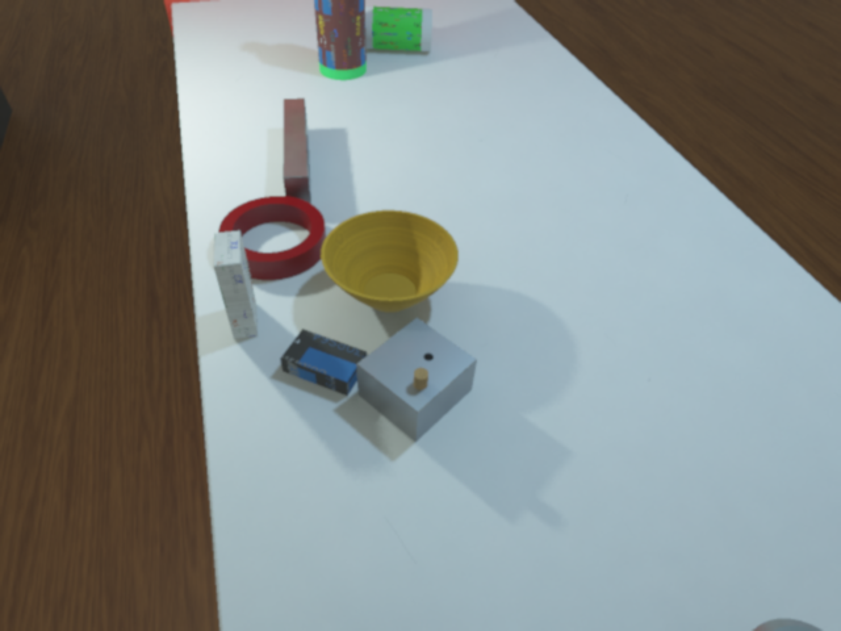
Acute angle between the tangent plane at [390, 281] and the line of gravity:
90°
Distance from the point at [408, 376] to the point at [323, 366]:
3 in
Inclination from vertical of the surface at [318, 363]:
89°
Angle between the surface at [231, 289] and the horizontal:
90°
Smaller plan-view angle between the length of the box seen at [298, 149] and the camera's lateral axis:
81°
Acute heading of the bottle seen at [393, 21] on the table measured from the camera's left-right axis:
0°
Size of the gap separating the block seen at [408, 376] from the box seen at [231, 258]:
4 in
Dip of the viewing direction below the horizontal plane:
47°
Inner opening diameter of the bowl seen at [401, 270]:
5 in
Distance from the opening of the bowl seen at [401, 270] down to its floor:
2 in
